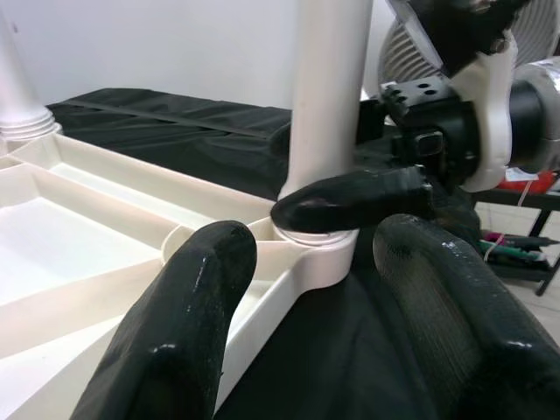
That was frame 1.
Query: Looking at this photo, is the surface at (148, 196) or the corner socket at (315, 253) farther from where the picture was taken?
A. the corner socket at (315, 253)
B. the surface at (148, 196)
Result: B. the surface at (148, 196)
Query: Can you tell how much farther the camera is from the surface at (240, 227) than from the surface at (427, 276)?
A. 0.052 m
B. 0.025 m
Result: B. 0.025 m
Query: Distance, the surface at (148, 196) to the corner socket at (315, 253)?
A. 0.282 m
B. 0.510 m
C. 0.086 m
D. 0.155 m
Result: D. 0.155 m
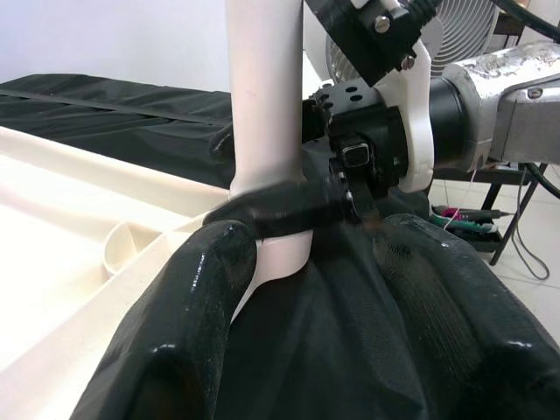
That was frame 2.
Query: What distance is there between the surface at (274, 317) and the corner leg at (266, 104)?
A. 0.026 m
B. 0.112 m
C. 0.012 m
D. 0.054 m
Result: B. 0.112 m
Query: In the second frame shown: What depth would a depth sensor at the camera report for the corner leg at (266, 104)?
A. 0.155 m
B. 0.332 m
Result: A. 0.155 m
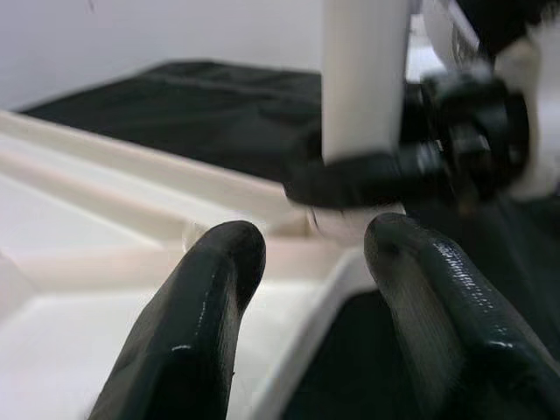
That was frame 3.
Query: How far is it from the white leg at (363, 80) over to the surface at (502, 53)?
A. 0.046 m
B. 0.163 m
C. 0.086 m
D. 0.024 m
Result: A. 0.046 m
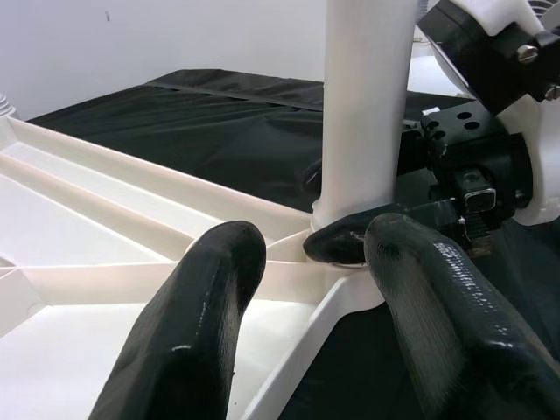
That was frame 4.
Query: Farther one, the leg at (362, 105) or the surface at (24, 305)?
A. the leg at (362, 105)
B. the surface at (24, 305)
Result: B. the surface at (24, 305)
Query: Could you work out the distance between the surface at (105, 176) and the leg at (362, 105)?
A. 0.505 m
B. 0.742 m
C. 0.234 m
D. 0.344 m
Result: C. 0.234 m
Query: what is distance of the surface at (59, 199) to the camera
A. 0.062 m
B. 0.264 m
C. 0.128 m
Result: B. 0.264 m
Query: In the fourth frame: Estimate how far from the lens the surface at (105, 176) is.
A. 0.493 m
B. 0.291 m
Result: B. 0.291 m
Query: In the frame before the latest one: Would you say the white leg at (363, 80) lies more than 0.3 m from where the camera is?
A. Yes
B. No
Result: B. No
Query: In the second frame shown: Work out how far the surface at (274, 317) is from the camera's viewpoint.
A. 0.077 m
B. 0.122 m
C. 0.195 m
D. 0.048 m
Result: C. 0.195 m
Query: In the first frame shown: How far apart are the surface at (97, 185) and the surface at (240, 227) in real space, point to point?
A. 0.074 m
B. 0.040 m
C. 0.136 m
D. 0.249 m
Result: D. 0.249 m
